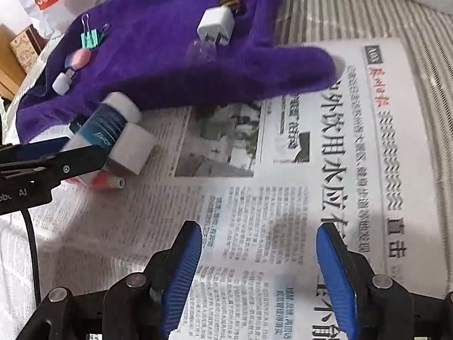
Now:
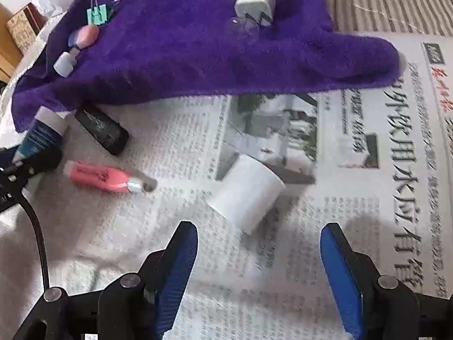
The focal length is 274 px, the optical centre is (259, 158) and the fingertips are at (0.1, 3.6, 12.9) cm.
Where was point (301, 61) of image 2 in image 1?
[243, 74]
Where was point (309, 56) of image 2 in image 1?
[250, 69]
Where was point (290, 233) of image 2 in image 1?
[229, 218]
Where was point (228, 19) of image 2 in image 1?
[192, 42]
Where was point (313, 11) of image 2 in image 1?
[255, 30]
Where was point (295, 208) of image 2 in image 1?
[235, 197]
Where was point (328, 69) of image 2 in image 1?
[267, 79]
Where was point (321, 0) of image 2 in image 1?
[265, 18]
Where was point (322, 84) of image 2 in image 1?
[267, 92]
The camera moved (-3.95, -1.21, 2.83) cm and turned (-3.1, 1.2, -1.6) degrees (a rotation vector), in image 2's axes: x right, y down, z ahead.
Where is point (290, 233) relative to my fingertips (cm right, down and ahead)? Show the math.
In image 1: (229, 218)
Lens distortion: small
Corrected for the turn = (229, 218) rotated by (3.1, -1.2, 1.6) degrees = (222, 202)
Shift in x = 222 - 290 = -68 px
Pixels from centre = 222 - 259 = -37 px
Depth = (focal length * move right - pixels from centre * move ahead) / shift = (274 * (-3.95) - (-37) * 2.83) / (-68) = (-1082.3 - (-104.71)) / (-68) = -977.59 / (-68) = 14.4 cm
Right of the camera = (x - centre x) * depth / focal length = (290 - 259) * 14.4 / 274 = 1.6 cm
Down from the camera = (y - centre y) * depth / focal length = (233 - 158) * 14.4 / 274 = 3.9 cm
From the fingertips = (right, down, depth) - fingertips = (1.6, 3.9, 14.4) - (0.1, 3.6, 12.9) = (1.5, 0.3, 1.5) cm
Between the fingers? maybe
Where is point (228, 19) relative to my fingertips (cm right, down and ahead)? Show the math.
In image 1: (192, 42)
Lens distortion: too large to triangulate
Depth by eye ≈ 22.0 cm
Right of the camera ≈ -2.7 cm
Down from the camera ≈ -12.3 cm
From the fingertips = (right, down, depth) - fingertips = (-2.7, -12.3, 22.0) - (0.1, 3.6, 12.9) = (-2.8, -15.9, 9.1) cm
Between the fingers? no
